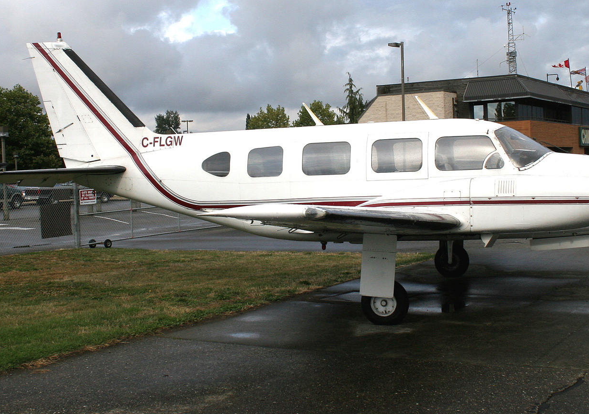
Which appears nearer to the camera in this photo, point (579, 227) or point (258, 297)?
point (579, 227)

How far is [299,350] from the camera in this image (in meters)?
6.97

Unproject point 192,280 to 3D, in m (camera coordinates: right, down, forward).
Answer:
(-1.97, 1.42, 11.98)

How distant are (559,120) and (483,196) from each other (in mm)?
47913

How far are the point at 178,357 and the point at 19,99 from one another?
190 feet

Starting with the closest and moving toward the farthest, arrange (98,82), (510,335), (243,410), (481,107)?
(243,410), (510,335), (98,82), (481,107)

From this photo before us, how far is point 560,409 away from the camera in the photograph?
4.77 m

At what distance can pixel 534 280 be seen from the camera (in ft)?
34.5

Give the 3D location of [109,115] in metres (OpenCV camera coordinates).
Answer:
(-3.48, -1.75, 11.41)

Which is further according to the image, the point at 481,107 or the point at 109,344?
the point at 481,107

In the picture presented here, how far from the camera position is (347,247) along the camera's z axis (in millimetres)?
16625

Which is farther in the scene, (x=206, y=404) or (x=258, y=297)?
(x=258, y=297)

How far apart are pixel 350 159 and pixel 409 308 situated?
2423mm

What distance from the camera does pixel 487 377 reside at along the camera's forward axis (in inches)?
222

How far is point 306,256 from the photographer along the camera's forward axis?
1500cm

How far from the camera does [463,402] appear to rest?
16.7 feet

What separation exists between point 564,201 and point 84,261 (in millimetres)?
11913

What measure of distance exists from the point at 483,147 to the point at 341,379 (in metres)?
4.24

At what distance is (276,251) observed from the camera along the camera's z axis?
52.8ft

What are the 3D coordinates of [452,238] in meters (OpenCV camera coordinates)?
(2.37, 0.47, 8.79)

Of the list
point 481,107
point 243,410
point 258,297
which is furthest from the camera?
point 481,107

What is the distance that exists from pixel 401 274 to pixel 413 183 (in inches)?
144

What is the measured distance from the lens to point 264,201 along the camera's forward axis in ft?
31.7
